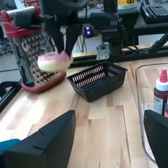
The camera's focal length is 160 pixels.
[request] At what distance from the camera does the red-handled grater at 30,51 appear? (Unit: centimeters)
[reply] Close to 48.6 cm.
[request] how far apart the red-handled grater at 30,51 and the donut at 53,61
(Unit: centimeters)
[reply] About 21.2 cm, straight-line.
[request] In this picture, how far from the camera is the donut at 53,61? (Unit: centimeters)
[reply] About 31.7 cm from the camera.
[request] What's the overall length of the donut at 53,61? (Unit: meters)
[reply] Somewhere around 0.068 m.
